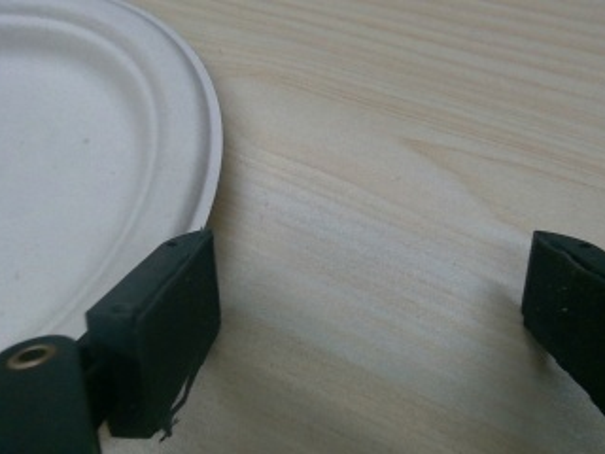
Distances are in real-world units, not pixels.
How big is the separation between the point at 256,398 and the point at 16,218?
8.6 centimetres

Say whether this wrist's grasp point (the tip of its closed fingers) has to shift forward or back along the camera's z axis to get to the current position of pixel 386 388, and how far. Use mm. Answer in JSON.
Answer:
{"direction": "back", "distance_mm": 17}

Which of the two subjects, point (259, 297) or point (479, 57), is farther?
point (479, 57)

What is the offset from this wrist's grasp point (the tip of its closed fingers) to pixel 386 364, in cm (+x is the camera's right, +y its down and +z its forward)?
(0.3, 2.6, -1.5)

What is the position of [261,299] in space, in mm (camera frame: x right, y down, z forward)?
(-10, 19, 107)

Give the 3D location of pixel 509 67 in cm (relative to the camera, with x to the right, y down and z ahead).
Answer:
(7.5, -5.8, 14.3)

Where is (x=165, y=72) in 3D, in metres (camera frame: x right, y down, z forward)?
(-0.043, -0.049, 0.133)

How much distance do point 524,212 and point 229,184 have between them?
8.7 centimetres

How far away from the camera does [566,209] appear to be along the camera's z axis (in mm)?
113

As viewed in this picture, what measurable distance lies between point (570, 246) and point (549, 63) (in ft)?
0.334

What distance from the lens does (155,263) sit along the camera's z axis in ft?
0.239

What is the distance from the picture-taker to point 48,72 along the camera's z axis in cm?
15.5

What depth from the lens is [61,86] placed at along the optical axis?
15.1 centimetres

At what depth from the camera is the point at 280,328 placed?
0.103 m

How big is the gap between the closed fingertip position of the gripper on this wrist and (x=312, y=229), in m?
0.016

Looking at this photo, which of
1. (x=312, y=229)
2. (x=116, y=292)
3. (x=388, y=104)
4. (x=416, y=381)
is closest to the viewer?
(x=116, y=292)

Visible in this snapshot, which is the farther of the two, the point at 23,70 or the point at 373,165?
the point at 23,70

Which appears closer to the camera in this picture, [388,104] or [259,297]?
[259,297]

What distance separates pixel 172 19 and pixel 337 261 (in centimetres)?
12.4

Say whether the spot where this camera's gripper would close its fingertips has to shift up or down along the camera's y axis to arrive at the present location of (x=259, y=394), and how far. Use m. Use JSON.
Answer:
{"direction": "down", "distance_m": 0.032}

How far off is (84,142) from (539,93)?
0.152 meters

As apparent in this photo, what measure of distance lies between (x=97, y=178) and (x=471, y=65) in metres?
0.131

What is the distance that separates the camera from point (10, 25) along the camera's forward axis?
0.499 feet

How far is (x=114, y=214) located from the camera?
0.120m

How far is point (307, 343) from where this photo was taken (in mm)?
100

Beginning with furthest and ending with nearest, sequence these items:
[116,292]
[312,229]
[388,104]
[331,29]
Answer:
1. [331,29]
2. [388,104]
3. [312,229]
4. [116,292]

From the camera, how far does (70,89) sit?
14.9 cm
